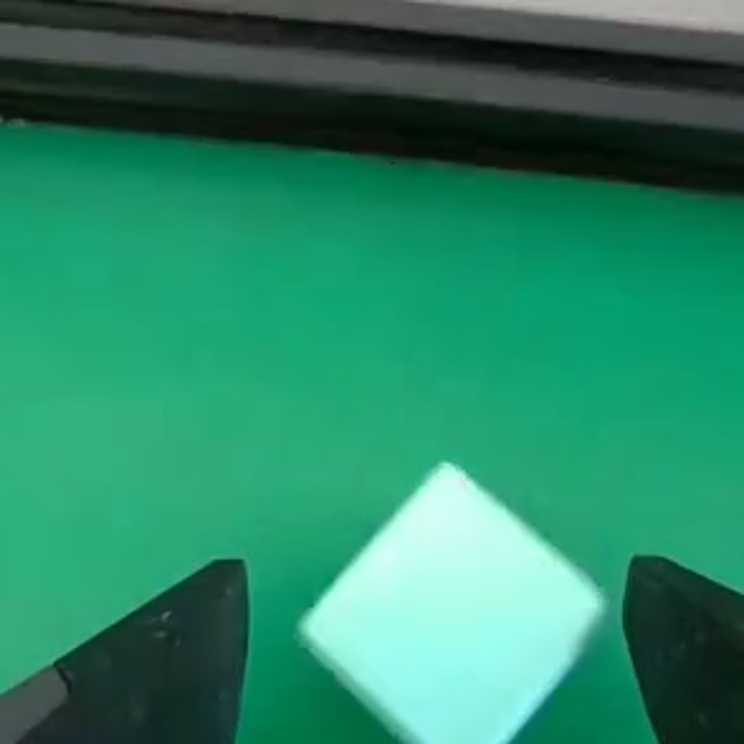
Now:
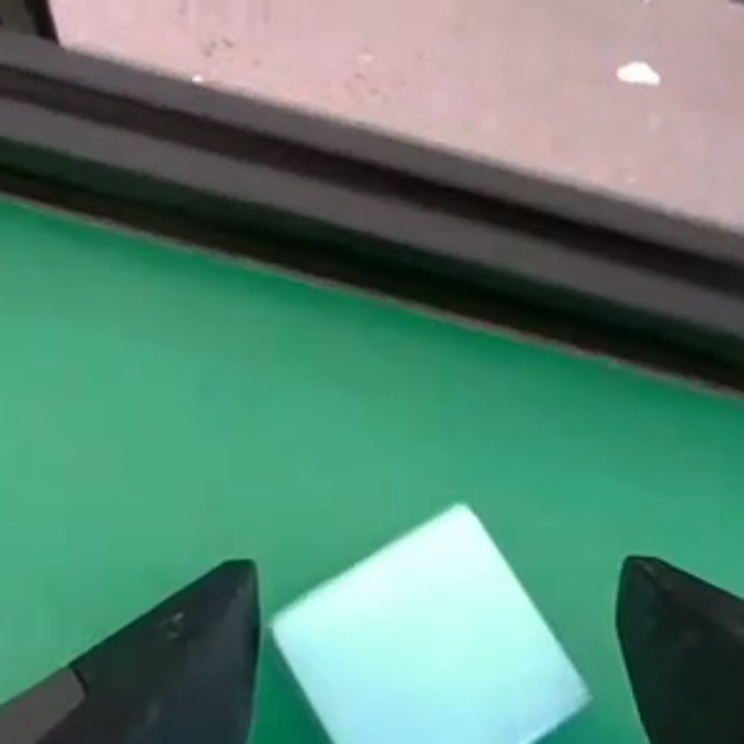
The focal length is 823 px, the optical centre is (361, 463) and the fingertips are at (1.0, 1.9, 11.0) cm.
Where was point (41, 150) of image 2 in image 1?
[52, 68]
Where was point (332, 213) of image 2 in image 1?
[331, 84]
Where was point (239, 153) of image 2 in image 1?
[234, 39]
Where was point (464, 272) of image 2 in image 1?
[463, 118]
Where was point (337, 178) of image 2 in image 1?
[329, 45]
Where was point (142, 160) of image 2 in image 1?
[145, 62]
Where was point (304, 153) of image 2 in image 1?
[293, 25]
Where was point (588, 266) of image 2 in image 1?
[581, 92]
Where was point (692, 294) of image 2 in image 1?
[690, 103]
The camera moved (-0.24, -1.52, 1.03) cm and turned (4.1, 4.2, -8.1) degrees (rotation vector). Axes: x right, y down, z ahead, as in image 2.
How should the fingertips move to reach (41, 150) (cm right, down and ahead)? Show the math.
Same point in image 1: (52, 68)
Lens distortion: small
Without the rotation = (52, 68) rotated by (-4.1, -4.2, 8.1) degrees = (48, 85)
Disparity in y = 85 - 150 = -65 px
Pixels from centre = 85 - 463 = -378 px
Depth = (focal length * move down - pixels from centre * move ahead) / disparity = (823 * (-1.52) - (-378) * 1.03) / (-65) = (-1250.96 - (-389.34)) / (-65) = -861.62 / (-65) = 13.3 cm
Right of the camera = (x - centre x) * depth / focal length = (41 - 361) * 13.3 / 823 = -5.2 cm
Down from the camera = (y - centre y) * depth / focal length = (150 - 463) * 13.3 / 823 = -5.1 cm
Offset = (right, down, depth) - fingertips = (-5.2, -5.1, 13.3) - (1.0, 1.9, 11.0) = (-6.2, -7.0, 2.3) cm
Between the fingers? no
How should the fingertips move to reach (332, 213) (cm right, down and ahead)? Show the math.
Same point in image 1: (331, 84)
Lens distortion: small
Without the rotation = (331, 84) rotated by (-4.1, -4.2, 8.1) degrees = (321, 147)
Disparity in y = 147 - 213 = -66 px
Pixels from centre = 147 - 463 = -316 px
Depth = (focal length * move down - pixels from centre * move ahead) / disparity = (823 * (-1.52) - (-316) * 1.03) / (-66) = (-1250.96 - (-325.48)) / (-66) = -925.48 / (-66) = 14.0 cm
Right of the camera = (x - centre x) * depth / focal length = (332 - 361) * 14.0 / 823 = -0.5 cm
Down from the camera = (y - centre y) * depth / focal length = (213 - 463) * 14.0 / 823 = -4.3 cm
Offset = (right, down, depth) - fingertips = (-0.5, -4.3, 14.0) - (1.0, 1.9, 11.0) = (-1.5, -6.2, 3.0) cm
Between the fingers? no
